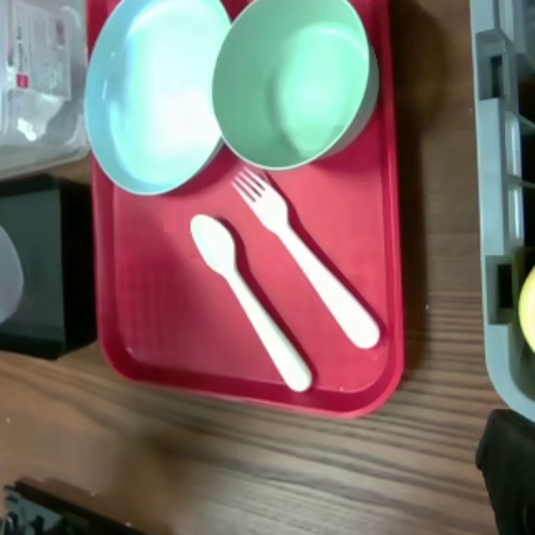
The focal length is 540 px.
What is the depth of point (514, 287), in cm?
23.0
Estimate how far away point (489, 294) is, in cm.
22.7
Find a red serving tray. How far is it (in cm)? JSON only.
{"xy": [179, 338], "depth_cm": 46.6}
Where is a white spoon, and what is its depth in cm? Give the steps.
Pixel: (216, 244)
Endpoints: (199, 216), (301, 392)
Apparent span = √((301 - 199)² + (392 - 216)²) = 203 px
Physical span ≈ 15.8 cm
Depth = focal length · physical span / apparent span = 540 · 15.8 / 203 = 42.0 cm
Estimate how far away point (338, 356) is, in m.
0.374
